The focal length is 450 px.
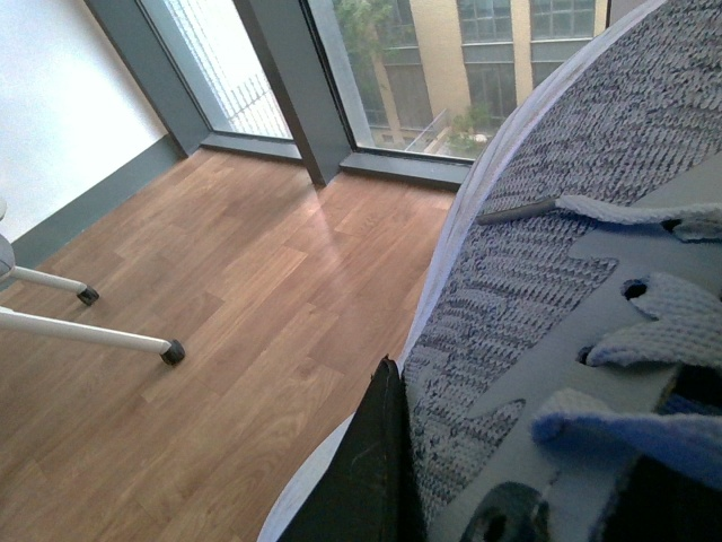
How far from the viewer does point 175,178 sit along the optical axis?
1900mm

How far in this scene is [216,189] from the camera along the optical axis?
5.609 ft

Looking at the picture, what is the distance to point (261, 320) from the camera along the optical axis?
1.081 metres

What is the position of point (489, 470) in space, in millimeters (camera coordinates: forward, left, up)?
(65, -19, -28)

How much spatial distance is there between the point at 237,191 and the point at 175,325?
2.136 feet

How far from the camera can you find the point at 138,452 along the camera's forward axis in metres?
0.902

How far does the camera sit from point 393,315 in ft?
3.159

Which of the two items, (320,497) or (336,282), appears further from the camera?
(336,282)

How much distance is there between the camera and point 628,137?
0.300 feet

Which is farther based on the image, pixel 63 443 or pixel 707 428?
pixel 63 443

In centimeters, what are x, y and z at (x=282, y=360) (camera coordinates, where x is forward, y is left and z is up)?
(96.3, 16.7, -17.9)

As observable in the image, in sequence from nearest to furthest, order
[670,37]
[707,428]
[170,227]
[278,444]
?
[707,428]
[670,37]
[278,444]
[170,227]

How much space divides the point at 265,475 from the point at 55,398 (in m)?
0.661

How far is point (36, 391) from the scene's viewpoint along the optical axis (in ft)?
3.722

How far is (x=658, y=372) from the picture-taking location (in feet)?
0.198

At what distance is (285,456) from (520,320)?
0.805 m

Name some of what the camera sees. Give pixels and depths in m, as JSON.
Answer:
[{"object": "wood-plank floor", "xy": [227, 306], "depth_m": 1.156}]

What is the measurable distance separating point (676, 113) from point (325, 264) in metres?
1.084
